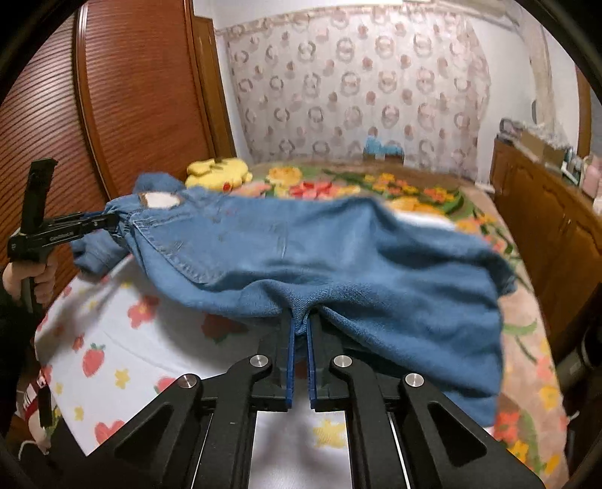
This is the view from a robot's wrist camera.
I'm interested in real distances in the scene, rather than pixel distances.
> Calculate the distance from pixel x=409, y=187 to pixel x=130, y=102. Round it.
Approximately 134 cm.
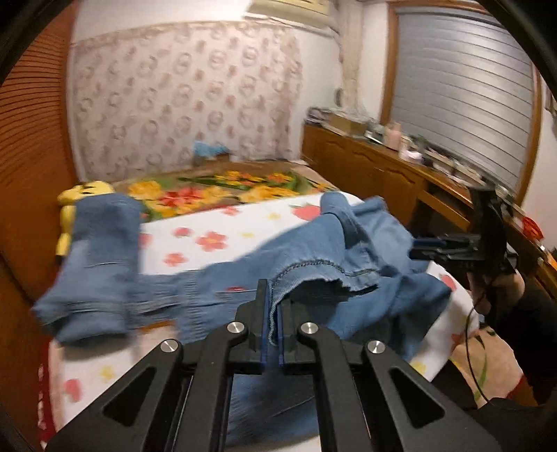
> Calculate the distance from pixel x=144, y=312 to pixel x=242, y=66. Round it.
Approximately 215 cm.
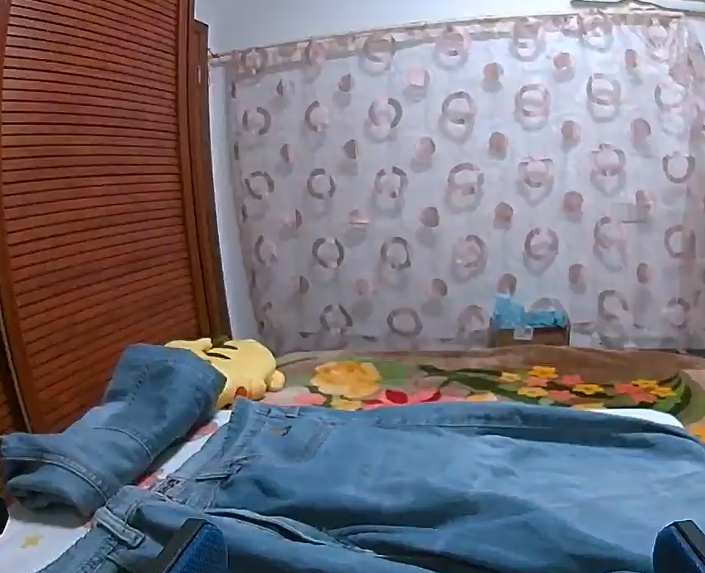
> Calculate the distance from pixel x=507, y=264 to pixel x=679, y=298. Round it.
Approximately 76 cm.
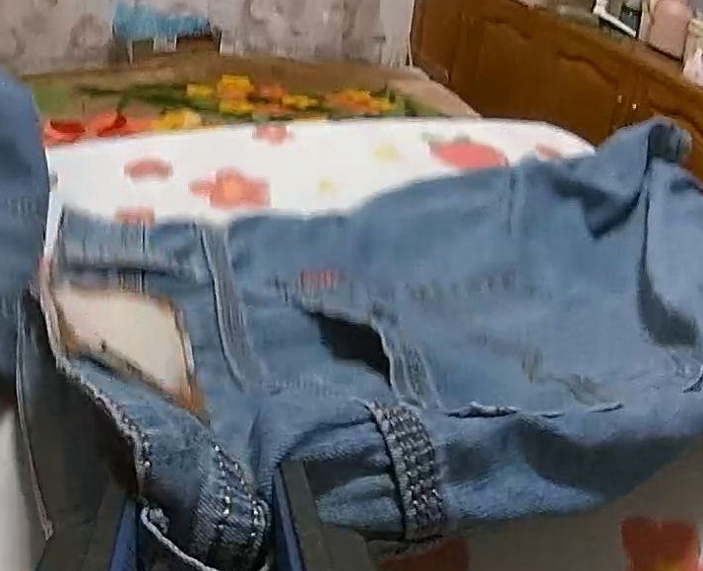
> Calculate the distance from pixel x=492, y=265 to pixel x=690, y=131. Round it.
Approximately 138 cm.
